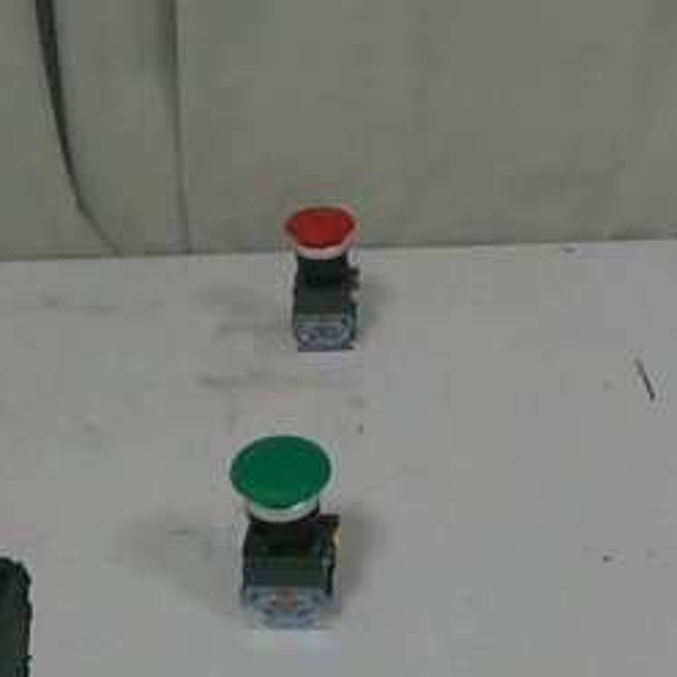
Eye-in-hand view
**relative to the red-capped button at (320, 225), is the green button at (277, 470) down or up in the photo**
down

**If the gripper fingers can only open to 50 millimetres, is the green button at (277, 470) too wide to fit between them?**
no

